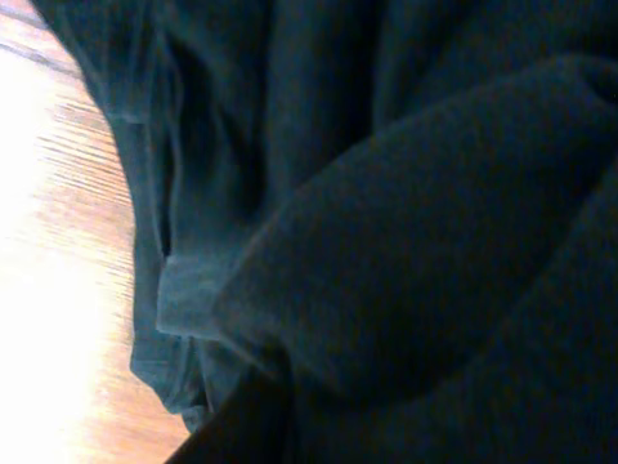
Let me know the depth of the surface at (137,389).
Answer:
The camera is 20.4 cm from the surface at (137,389).
The surface at (142,295) is how far from the camera?
Answer:
Roughly 17.3 cm from the viewpoint.
Guess how far the surface at (453,62) is from the lens.
Answer:
The depth is 13.1 cm.
Work out how far the surface at (202,217) is from the surface at (453,62).
Answer:
~10.3 cm
Which one is deeper in the image, the surface at (202,217) or the surface at (406,76)?
Answer:
The surface at (202,217) is the farther one.
